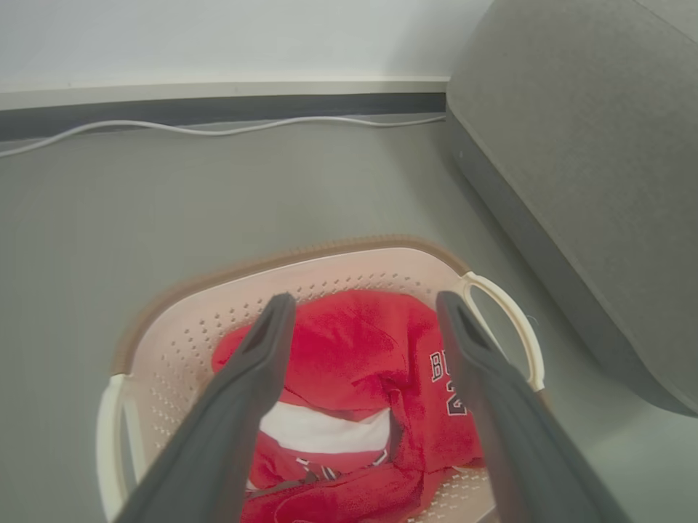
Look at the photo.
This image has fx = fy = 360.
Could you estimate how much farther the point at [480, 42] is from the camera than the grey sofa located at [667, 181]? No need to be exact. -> Looks like 175 millimetres.
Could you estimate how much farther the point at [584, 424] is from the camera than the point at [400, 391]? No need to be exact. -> Looks like 108 millimetres.
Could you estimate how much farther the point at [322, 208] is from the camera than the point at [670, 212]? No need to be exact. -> Looks like 230 millimetres.
